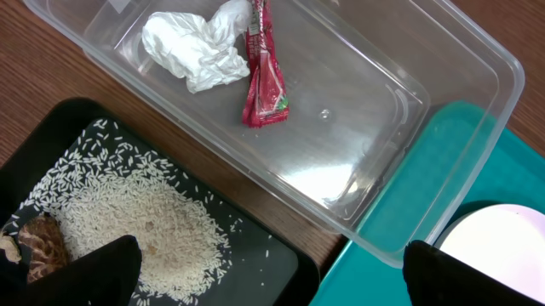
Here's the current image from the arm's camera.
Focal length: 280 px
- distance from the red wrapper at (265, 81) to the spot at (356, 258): 203 mm
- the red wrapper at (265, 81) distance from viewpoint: 242 mm
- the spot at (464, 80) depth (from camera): 243 mm
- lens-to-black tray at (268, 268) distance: 277 mm
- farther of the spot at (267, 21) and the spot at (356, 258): the spot at (356, 258)
